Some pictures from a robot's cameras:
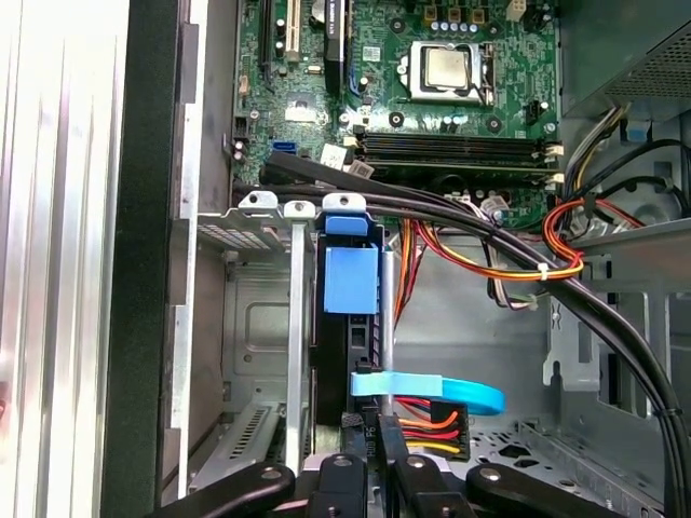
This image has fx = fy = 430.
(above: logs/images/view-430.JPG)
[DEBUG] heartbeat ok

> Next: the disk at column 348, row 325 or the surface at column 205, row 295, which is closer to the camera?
The disk at column 348, row 325
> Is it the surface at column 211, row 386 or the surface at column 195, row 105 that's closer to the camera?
The surface at column 195, row 105
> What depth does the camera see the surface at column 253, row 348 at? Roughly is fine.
~12 in
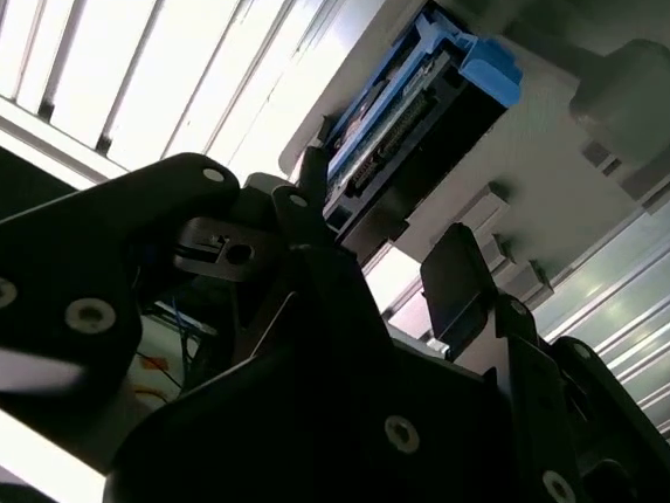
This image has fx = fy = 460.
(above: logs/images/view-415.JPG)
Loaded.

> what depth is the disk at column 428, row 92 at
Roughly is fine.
~5 in
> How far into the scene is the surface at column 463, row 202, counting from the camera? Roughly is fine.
~12 in
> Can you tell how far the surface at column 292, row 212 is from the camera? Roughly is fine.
~4 in
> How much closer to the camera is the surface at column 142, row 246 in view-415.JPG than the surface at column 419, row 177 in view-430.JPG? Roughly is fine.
8 in
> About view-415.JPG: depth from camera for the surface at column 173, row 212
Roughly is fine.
~4 in
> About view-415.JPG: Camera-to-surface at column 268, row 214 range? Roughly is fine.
~4 in
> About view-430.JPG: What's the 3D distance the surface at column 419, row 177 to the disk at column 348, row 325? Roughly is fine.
~6 in
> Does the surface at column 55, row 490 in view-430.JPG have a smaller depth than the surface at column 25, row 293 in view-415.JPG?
No
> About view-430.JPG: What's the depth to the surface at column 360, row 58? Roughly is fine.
~13 in
